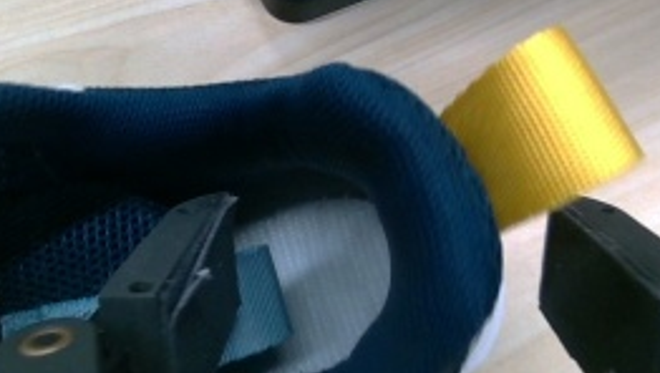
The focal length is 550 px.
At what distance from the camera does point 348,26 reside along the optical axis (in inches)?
7.85

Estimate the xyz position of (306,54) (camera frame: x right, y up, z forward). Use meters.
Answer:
(-0.008, 0.047, 0.195)

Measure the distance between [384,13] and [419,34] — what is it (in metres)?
0.015

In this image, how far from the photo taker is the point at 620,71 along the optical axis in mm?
202

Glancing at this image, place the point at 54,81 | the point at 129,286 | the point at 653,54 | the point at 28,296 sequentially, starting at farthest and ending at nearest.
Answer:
the point at 653,54, the point at 54,81, the point at 28,296, the point at 129,286

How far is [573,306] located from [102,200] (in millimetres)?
104

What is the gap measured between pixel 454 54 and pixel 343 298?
0.100 metres

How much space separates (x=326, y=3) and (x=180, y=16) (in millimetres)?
52

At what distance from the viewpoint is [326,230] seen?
0.158 metres

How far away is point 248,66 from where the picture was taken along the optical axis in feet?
0.627

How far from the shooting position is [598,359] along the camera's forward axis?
0.083 m

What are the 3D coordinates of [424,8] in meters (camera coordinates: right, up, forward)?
(0.035, 0.066, 0.204)

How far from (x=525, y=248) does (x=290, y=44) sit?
10.7 centimetres

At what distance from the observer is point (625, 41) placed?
20.6 centimetres

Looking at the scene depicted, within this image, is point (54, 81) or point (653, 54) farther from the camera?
point (653, 54)

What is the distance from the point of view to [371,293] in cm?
15.8

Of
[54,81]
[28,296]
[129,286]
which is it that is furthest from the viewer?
[54,81]

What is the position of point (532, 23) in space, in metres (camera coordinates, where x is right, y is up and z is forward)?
(0.076, 0.061, 0.206)

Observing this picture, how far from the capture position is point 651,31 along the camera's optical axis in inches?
8.20

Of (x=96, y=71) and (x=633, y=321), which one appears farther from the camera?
(x=96, y=71)

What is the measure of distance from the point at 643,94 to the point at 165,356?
0.643ft

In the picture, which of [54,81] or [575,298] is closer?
[575,298]

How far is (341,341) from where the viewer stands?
15.3 cm
